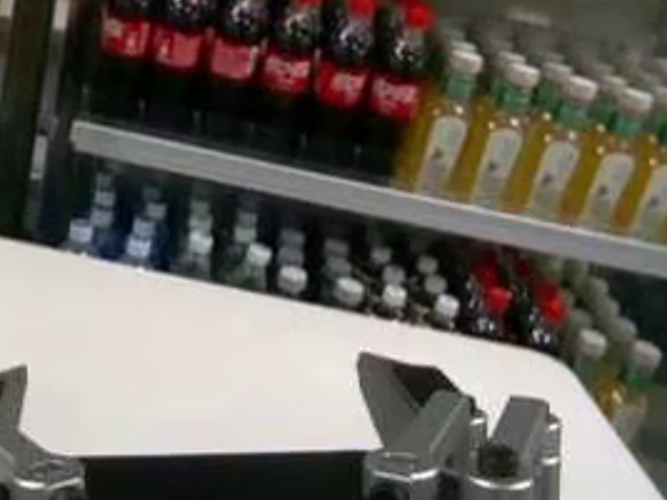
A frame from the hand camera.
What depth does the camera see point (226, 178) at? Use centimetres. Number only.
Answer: 105
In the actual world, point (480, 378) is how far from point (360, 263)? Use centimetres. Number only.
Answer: 68
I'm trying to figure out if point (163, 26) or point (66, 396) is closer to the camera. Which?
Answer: point (66, 396)
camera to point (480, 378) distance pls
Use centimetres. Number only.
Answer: 58
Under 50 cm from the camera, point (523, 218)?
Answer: no
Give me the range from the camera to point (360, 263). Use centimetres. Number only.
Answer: 126
